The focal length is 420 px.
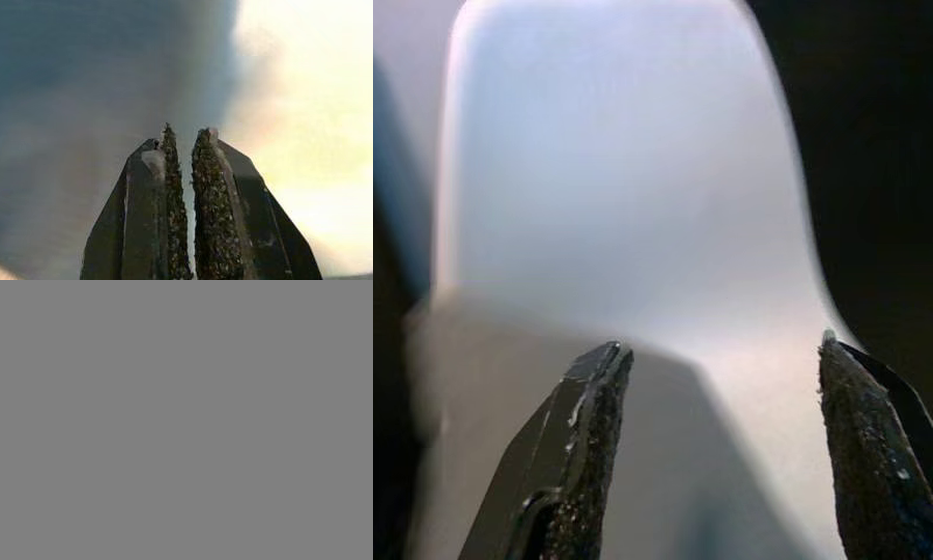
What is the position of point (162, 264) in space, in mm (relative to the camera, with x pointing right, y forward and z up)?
(-4, 72, -21)

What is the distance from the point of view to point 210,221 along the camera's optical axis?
0.289 ft

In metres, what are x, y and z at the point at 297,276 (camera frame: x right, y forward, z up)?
(0.018, 0.073, -0.022)

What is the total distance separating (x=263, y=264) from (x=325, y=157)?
0.694ft

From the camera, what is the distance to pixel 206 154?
9.8cm

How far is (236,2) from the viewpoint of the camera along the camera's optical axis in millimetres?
306

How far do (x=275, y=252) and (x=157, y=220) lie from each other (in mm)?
21

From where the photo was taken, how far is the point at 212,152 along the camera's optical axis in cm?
9.5

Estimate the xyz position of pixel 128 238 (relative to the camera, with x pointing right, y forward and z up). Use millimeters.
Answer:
(-10, 74, -17)

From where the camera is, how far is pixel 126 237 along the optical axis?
0.074m

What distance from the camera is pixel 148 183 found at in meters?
0.086

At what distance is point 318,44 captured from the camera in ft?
1.035

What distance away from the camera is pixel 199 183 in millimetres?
100

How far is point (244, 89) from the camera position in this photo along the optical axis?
28.4 cm
